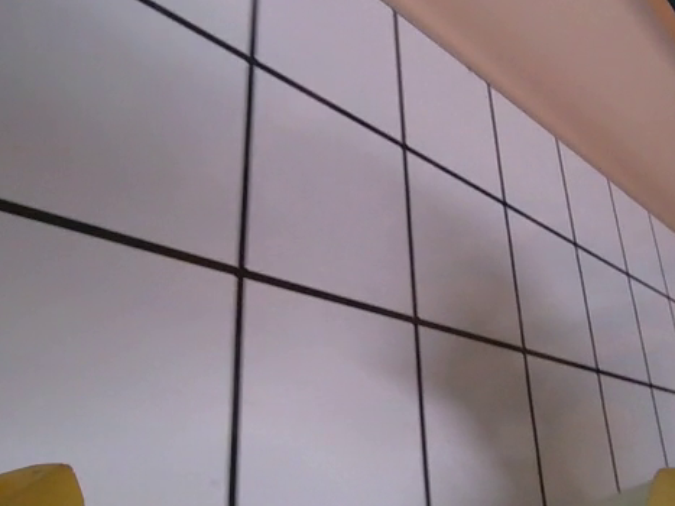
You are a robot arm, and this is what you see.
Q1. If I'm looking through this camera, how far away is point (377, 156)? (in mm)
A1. 299 mm

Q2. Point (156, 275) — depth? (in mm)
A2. 193 mm

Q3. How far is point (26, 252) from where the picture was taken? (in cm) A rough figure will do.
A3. 17 cm

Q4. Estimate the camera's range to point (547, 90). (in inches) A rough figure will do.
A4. 18 in

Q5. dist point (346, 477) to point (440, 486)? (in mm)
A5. 58 mm

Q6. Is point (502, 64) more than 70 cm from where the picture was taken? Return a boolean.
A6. false

